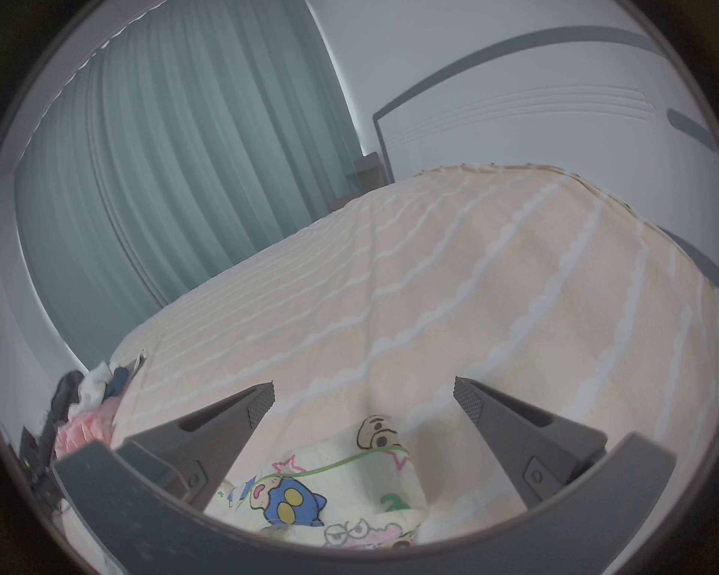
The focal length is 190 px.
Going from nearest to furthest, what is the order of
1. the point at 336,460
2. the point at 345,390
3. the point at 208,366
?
1. the point at 336,460
2. the point at 345,390
3. the point at 208,366

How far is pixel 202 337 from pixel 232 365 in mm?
200

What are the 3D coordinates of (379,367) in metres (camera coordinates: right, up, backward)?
(0.019, -0.077, -0.180)

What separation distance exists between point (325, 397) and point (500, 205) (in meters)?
0.316

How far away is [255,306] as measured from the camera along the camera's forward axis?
0.404 metres

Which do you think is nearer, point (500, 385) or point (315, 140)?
point (500, 385)

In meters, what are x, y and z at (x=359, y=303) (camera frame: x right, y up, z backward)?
(0.000, -0.023, -0.273)

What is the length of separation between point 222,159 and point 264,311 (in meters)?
1.133

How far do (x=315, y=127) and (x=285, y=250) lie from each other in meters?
0.951

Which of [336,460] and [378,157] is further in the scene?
[378,157]

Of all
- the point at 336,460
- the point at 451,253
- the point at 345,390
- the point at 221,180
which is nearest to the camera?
the point at 336,460

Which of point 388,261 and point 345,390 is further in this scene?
point 388,261

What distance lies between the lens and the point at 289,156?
1039mm

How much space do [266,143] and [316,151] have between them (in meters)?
0.332

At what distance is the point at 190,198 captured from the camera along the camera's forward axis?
0.875 meters

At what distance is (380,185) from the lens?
3.724 feet

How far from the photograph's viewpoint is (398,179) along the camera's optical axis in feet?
3.134

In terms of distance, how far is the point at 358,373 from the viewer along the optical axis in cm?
18.8

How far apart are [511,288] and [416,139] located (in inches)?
32.27

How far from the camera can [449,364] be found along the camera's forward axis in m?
0.153

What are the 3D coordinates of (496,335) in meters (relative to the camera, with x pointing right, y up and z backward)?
(0.121, -0.042, -0.146)

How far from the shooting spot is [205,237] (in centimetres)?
100.6

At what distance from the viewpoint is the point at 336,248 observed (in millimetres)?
469
